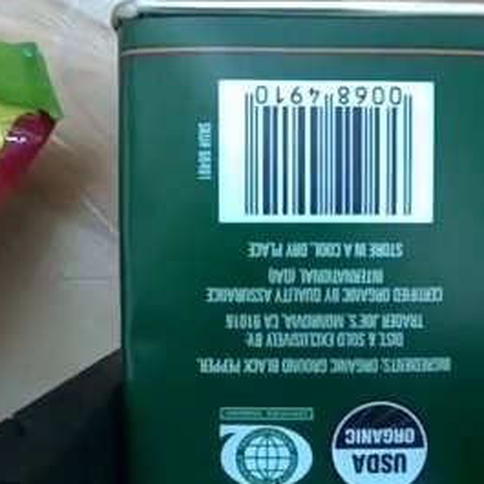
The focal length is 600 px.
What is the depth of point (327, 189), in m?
0.079
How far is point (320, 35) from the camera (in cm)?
7.8
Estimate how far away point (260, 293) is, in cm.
7.9
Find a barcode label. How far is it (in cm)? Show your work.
Pixel: (324, 141)
Edge pixels: (218, 151), (431, 151)
Span in pixels = 431 − 218 = 213 px
Physical span ≈ 2.8 cm
Distance = focal length × physical span / span in pixels = 600 × 2.8 / 213 = 7.9 cm
